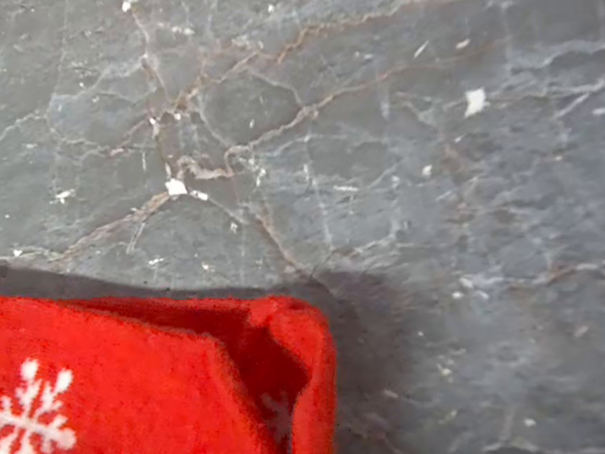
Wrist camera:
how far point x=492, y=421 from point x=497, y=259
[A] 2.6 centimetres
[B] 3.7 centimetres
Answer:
A
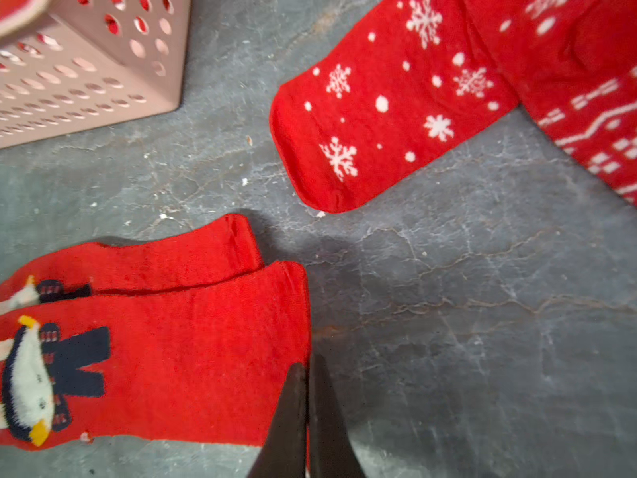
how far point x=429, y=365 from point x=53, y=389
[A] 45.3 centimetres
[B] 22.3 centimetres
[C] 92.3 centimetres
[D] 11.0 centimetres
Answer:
B
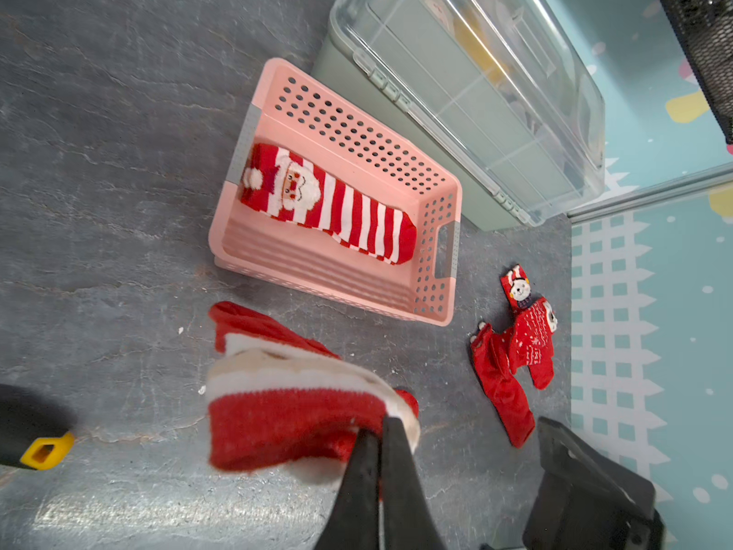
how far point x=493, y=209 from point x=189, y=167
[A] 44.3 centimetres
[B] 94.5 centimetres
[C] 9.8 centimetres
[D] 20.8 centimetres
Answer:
A
